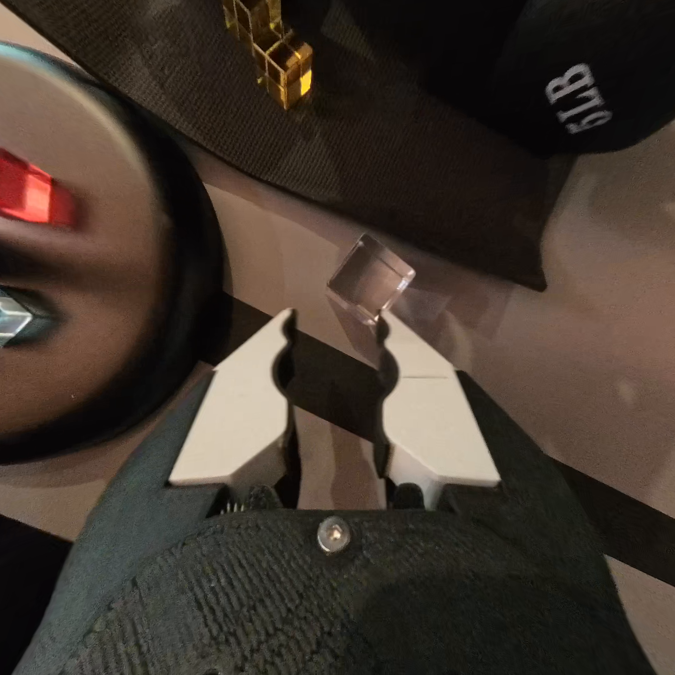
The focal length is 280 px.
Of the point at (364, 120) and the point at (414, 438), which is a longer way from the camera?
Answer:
the point at (364, 120)
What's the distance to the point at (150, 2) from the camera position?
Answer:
173 mm
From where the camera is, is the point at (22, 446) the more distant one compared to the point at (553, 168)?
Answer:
no
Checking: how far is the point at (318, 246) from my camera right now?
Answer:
197 mm
